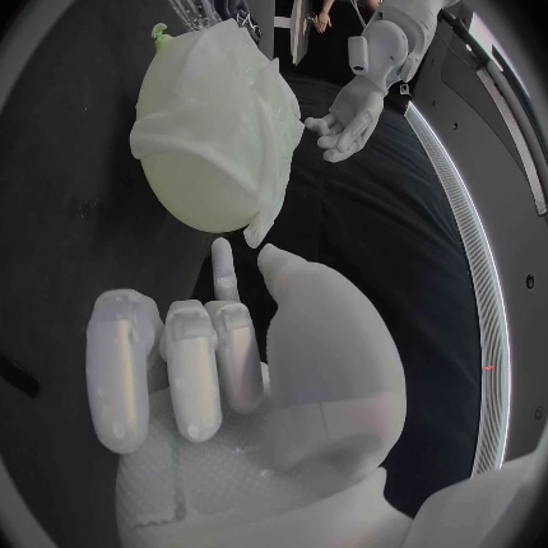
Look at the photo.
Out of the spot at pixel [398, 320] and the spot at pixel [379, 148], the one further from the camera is the spot at pixel [379, 148].
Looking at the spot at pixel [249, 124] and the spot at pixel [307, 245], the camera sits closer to the spot at pixel [249, 124].
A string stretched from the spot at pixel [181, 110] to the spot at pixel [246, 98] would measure 4.4 cm.
